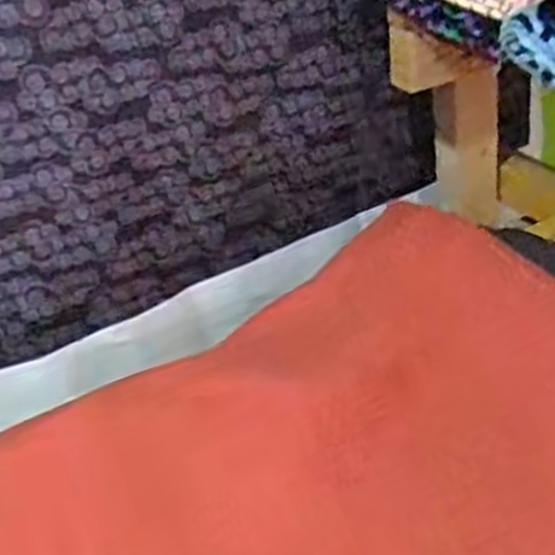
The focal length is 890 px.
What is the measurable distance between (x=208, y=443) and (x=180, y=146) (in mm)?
329

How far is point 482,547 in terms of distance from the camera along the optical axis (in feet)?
1.791

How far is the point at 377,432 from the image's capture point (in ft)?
2.010

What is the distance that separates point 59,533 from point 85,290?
0.315m

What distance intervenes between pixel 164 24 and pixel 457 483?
0.466 m

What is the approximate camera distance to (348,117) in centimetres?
93.4

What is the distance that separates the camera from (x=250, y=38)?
2.782 ft

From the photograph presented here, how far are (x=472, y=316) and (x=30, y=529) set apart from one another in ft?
1.158

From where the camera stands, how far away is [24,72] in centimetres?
74.4

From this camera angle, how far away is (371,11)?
0.882 meters

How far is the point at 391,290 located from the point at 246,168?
237 mm

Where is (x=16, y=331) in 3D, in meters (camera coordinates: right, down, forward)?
(-0.237, 0.050, 0.841)

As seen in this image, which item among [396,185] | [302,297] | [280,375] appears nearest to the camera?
[280,375]

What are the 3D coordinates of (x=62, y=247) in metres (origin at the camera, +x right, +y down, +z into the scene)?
(-0.192, -0.026, 0.827)

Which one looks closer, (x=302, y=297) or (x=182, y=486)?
(x=182, y=486)

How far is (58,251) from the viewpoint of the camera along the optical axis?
82.6 centimetres

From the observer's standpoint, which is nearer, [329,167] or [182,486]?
[182,486]

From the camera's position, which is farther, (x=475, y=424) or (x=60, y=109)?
(x=60, y=109)

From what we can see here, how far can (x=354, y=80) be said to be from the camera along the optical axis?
36.06 inches

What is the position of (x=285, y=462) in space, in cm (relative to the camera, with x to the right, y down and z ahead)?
(0.5, 12.5, 60.1)

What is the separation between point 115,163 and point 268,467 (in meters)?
0.347

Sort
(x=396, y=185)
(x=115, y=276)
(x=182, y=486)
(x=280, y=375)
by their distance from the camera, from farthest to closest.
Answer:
(x=396, y=185) → (x=115, y=276) → (x=280, y=375) → (x=182, y=486)

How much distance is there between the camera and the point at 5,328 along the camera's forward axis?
2.742 feet
